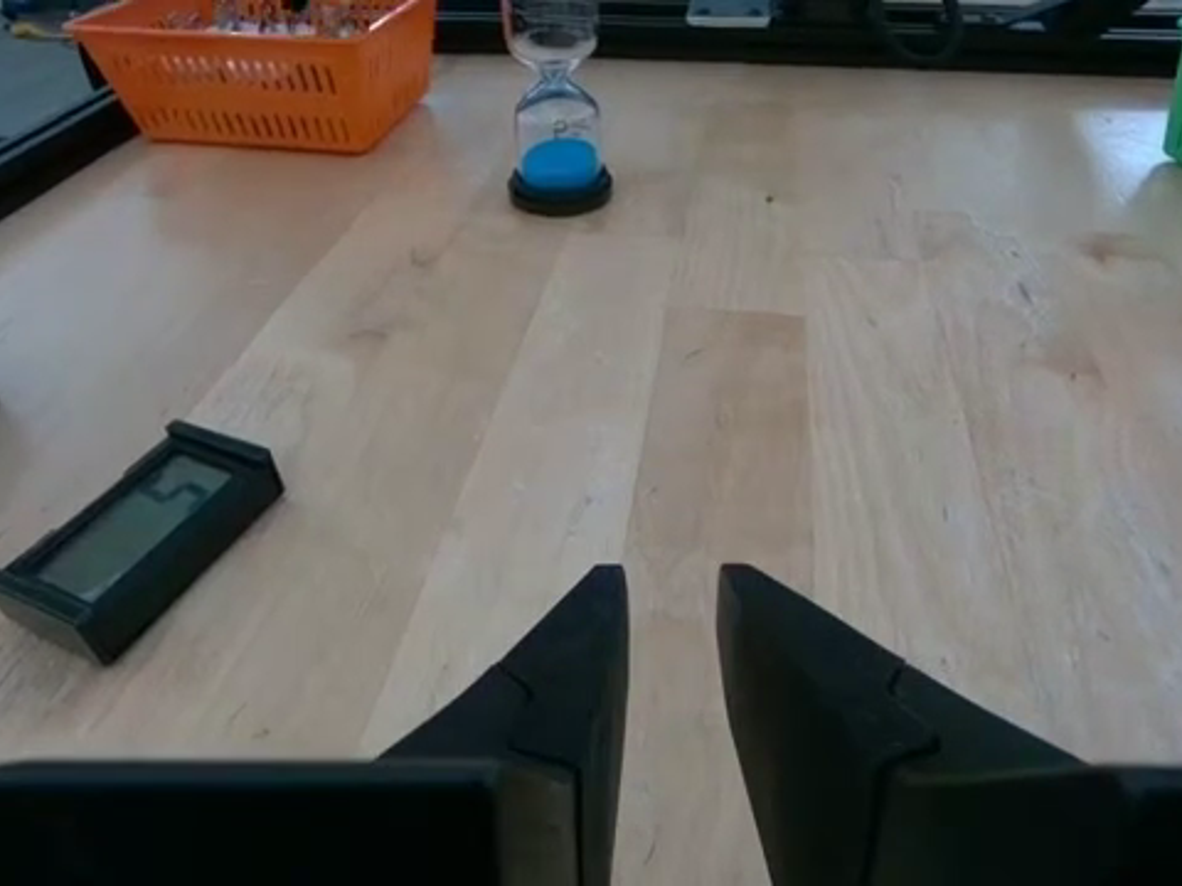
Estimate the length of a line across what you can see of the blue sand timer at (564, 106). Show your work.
True size ~ 3.4 cm
Edges: (514, 109), (596, 105)
Apparent size = sqrt((596 - 514)**2 + (109 - 105)**2) = 82 px
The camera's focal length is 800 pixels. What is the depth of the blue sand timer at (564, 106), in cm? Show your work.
Distance = focal length * true size / apparent size = 800 * 3.4 / 82 = 33.2 cm
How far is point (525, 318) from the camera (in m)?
0.280
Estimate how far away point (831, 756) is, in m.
0.067
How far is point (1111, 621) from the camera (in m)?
0.182
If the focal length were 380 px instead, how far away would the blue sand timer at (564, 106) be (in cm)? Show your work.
Distance = focal length * true size / apparent size = 380 * 3.4 / 82 = 15.8 cm
